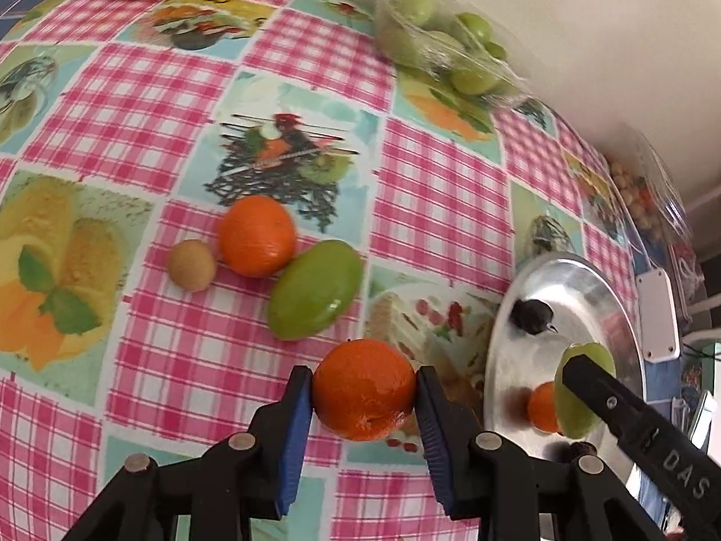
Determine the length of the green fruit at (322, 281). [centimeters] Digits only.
5.6
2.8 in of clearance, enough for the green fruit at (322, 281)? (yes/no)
Yes.
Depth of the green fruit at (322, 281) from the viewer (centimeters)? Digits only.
16.0
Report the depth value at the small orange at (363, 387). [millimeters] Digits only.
104
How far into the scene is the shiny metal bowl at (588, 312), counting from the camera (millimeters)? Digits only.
276
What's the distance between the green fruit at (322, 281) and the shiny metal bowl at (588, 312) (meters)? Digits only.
0.259
